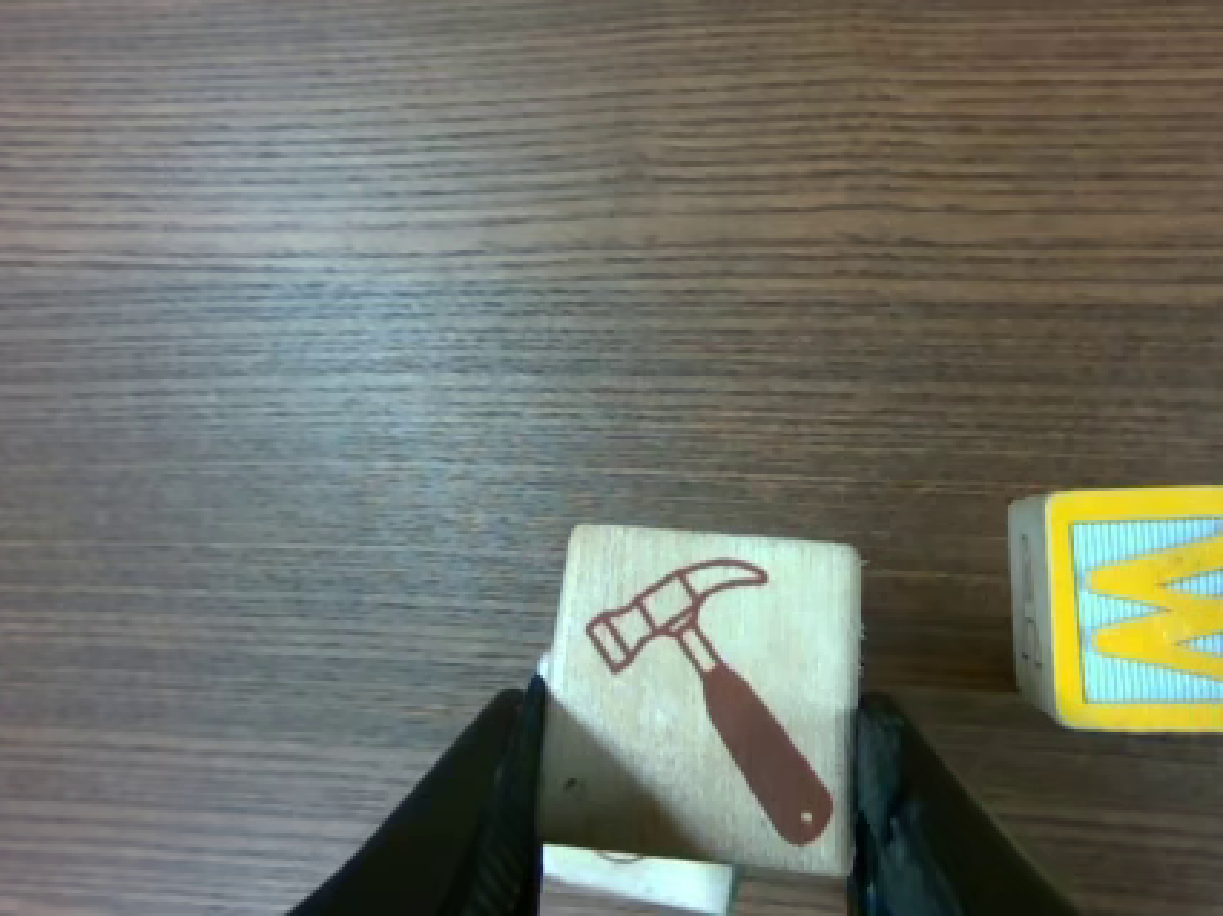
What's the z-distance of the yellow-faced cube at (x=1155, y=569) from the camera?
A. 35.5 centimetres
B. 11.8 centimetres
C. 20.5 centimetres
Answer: B.
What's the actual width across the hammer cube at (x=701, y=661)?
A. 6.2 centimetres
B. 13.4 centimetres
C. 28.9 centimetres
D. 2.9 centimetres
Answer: D.
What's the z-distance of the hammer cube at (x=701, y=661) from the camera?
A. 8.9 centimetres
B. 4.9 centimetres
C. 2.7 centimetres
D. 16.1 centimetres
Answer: A.
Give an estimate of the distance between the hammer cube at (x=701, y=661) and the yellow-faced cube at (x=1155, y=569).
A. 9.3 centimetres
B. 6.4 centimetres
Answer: B.
